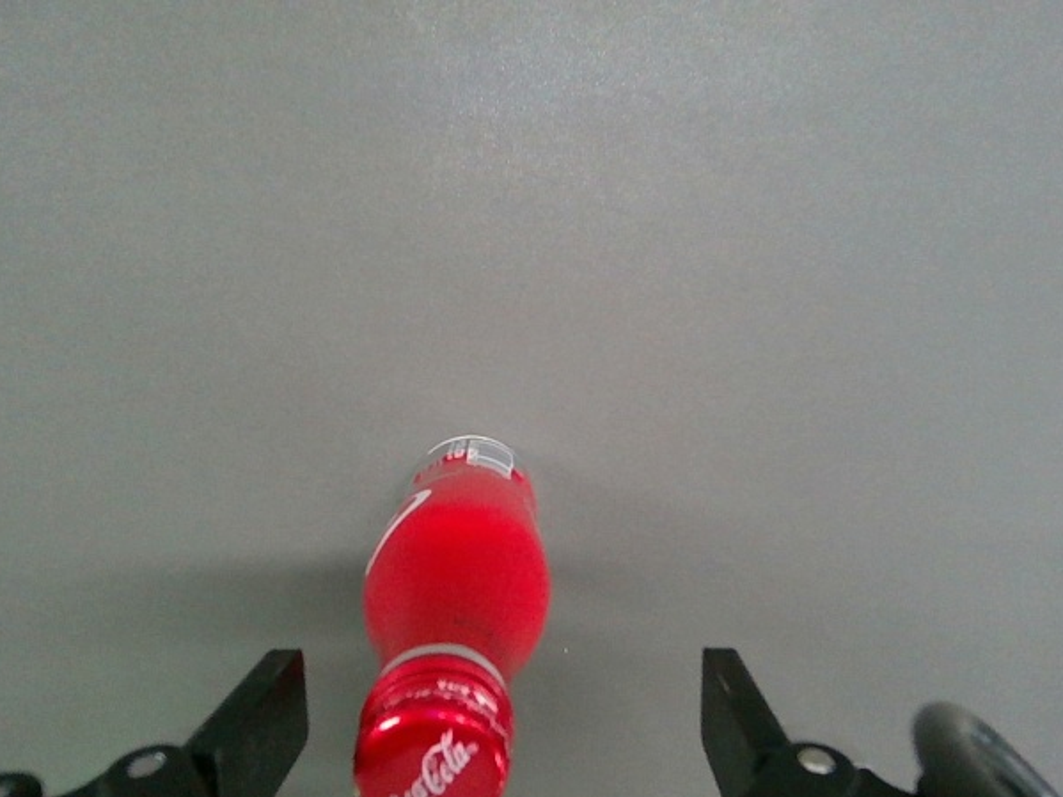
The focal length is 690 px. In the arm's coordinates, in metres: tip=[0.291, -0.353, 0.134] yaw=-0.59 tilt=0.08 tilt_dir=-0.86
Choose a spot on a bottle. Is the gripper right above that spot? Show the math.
Bottle: pixel (458, 576)
Where the gripper would land: (495, 662)
Gap right in the picture ≈ -0.008 m
Gap up in the picture ≈ 0.021 m
Picture right, in the arm's axes = (cos(yaw), sin(yaw)) = (cos(-0.59), sin(-0.59)) = (0.831, -0.556)
Picture up, in the arm's axes = (-sin(yaw), cos(yaw)) = (0.556, 0.831)
Move = gap right × picture right + gap up × picture up = -0.008 × (0.831, -0.556) + 0.021 × (0.556, 0.831) = (0.005, 0.022) m
Goal = tip + move = (0.291, -0.353) + (0.005, 0.022) = (0.296, -0.331) m
Distance to move = √(0.005² + 0.022²) = 0.023 m
Lined up (within 0.02 m)? 0.023 ≥ 0.02, so no
